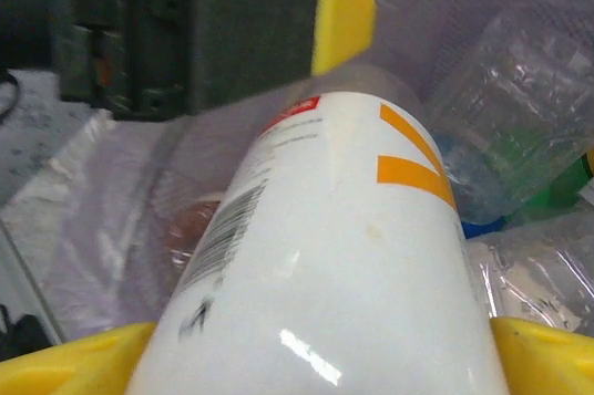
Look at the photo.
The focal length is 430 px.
In the wrist camera image, the vertical offset of the white bottle at 330,245 from the gripper's pointing line is 2.8 cm up.
The z-distance from the camera to the white bottle at 330,245 is 7.6 cm.
